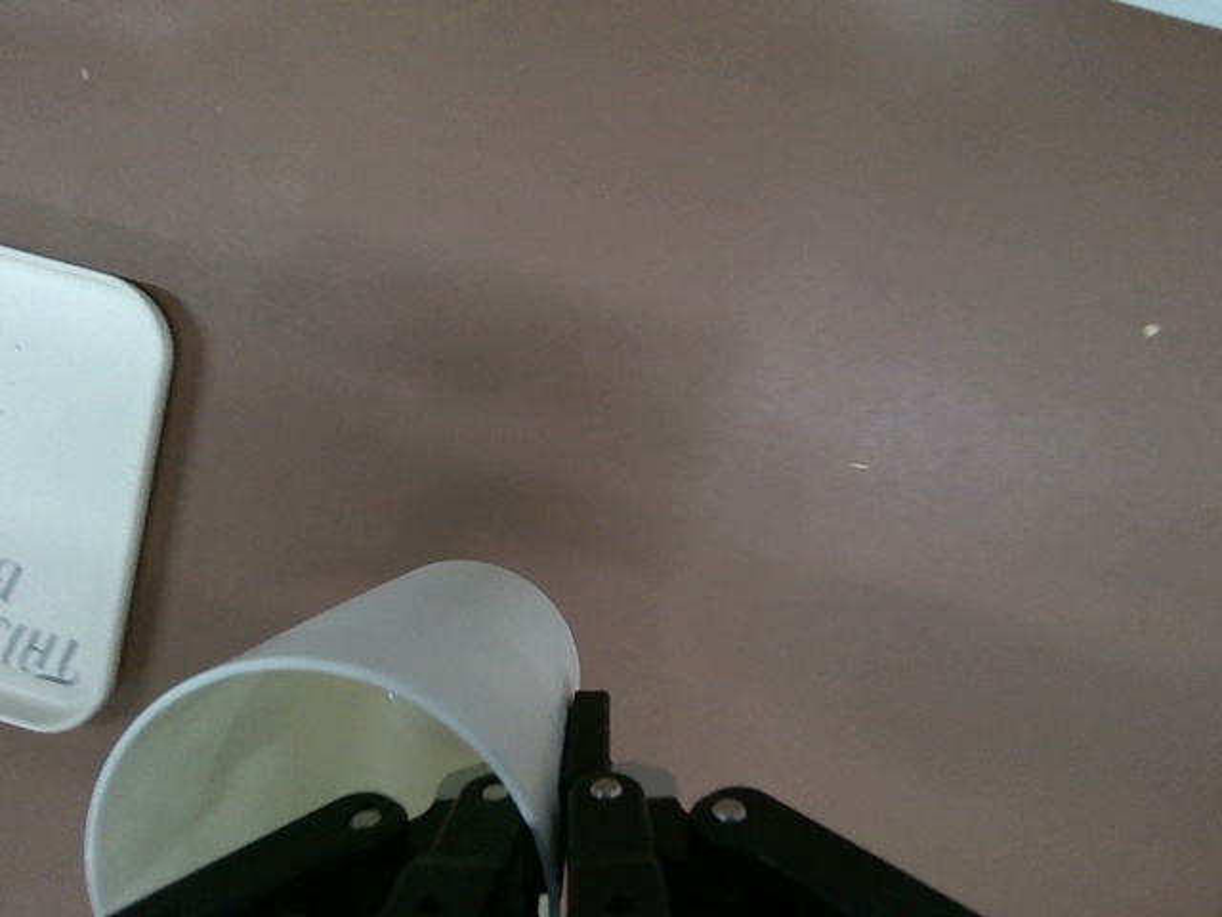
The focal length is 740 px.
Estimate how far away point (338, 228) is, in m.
0.324
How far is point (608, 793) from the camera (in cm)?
11.5
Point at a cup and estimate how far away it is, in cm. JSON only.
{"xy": [443, 673], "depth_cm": 11.6}
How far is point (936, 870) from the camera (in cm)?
32.8
